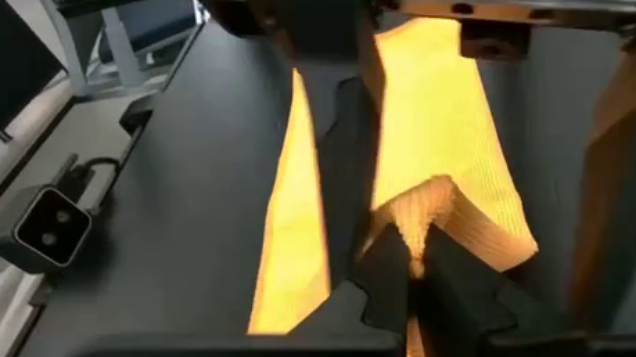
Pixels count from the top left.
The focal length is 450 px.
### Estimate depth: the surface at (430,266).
About 8.2 centimeters

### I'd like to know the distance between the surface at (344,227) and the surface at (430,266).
About 3.3 centimeters

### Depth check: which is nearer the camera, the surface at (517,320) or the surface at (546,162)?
The surface at (517,320)

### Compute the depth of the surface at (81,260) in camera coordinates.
About 32.9 centimeters

